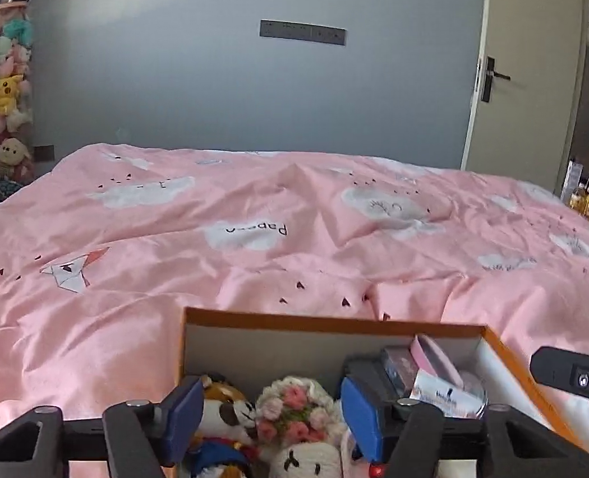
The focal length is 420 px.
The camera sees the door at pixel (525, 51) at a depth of 194.5 centimetres.
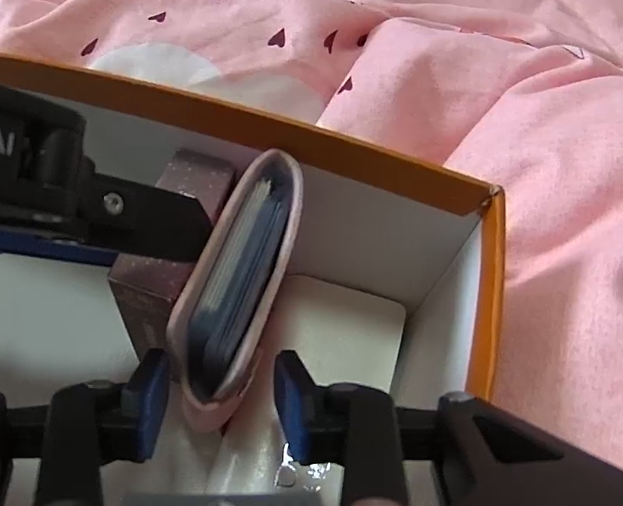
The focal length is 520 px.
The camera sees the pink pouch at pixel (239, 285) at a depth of 13.3 centimetres.
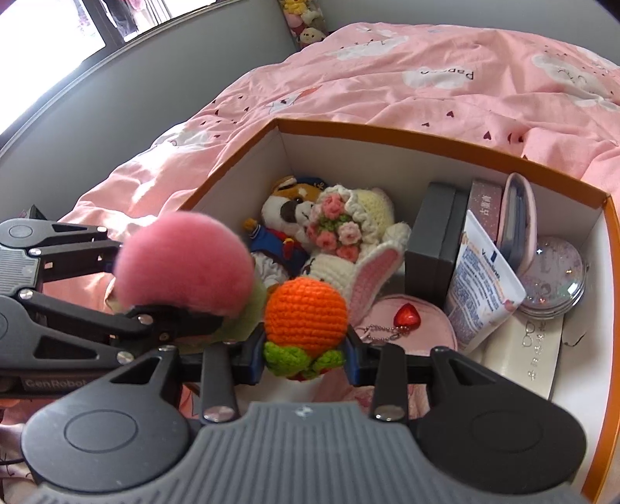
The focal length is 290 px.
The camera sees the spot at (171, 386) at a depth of 7.2 centimetres.
